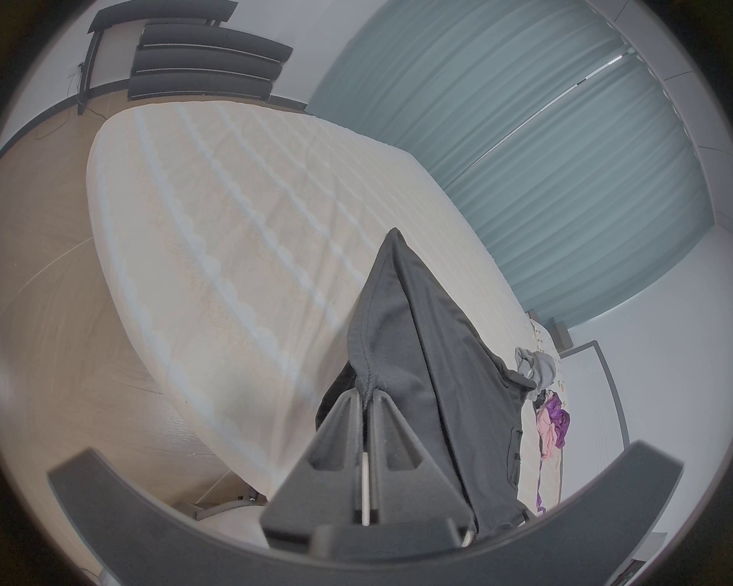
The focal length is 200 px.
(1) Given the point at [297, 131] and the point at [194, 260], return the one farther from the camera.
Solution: the point at [297, 131]
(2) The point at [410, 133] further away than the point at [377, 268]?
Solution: yes
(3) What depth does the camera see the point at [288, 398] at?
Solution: about 6.0 inches
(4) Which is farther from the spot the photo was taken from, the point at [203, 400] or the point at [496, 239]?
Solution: the point at [496, 239]
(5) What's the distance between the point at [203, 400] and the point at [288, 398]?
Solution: about 2.8 inches
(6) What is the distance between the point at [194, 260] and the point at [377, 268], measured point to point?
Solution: about 9.1 inches
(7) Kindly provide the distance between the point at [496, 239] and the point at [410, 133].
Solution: about 44.0 inches
